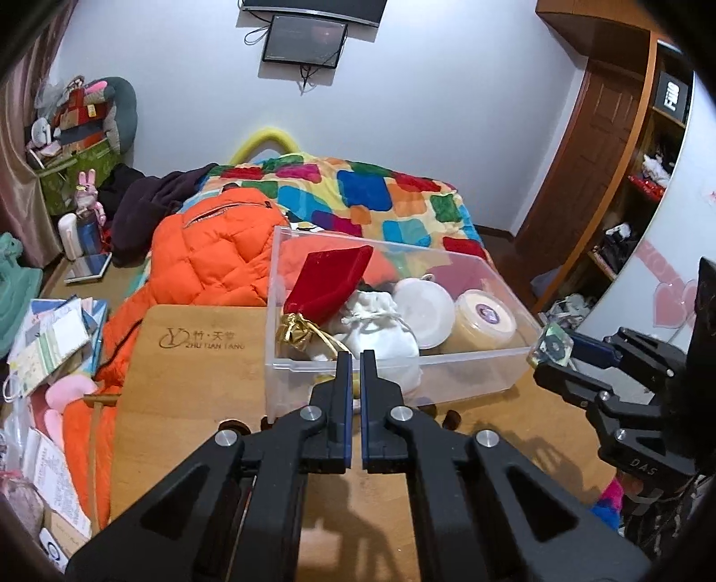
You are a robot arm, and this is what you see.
(1) Find which of the dark flower at 551,347 and the round cream tub at 485,324 lies farther from the camera. Format: JSON
Solution: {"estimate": "round cream tub"}
(2) I need to know if the orange jacket at 215,255 is closer than 40 centimeters to the camera. Format: JSON
Solution: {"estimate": true}
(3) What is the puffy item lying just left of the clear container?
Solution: An orange padded jacket
(4) Taking depth into account, what's the distance between the spot at 293,334 and the colourful quilt at 381,197? Give it in centimeters. Format: JSON
Solution: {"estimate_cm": 67.2}
(5) Give an estimate of the distance between the white drawstring bag at 384,337 and the orange jacket at 215,255. Give it in centimeters. Format: JSON
Solution: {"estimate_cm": 24.5}
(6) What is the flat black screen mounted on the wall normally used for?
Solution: It is normally used for watching video or other content.
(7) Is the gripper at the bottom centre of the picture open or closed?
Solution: Closed, or very nearly closed
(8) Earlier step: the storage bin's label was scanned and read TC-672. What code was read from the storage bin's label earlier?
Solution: TC-672
